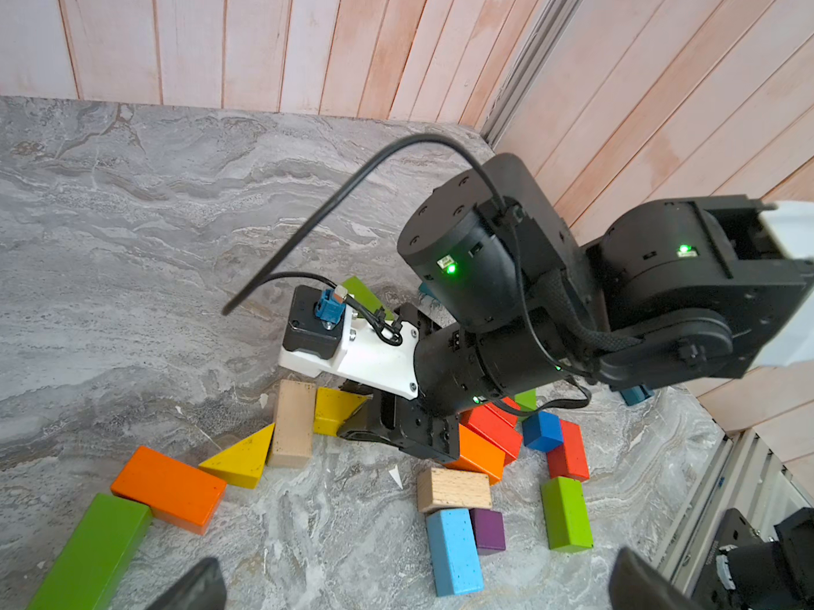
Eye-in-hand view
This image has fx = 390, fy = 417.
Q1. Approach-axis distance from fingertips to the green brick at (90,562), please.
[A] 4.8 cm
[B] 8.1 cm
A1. [B] 8.1 cm

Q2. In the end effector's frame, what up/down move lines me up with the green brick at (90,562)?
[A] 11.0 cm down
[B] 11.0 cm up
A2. [A] 11.0 cm down

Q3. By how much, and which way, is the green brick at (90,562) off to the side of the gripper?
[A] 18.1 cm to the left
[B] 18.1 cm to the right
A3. [A] 18.1 cm to the left

